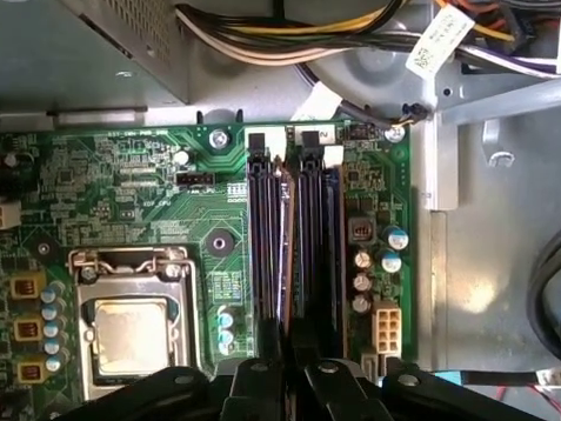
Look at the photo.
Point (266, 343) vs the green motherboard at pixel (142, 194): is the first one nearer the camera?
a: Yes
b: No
a

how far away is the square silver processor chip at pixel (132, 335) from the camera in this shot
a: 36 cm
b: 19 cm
b

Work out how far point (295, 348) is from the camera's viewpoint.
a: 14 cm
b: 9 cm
a

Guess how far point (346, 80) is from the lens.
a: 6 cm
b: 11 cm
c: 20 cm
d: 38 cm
c

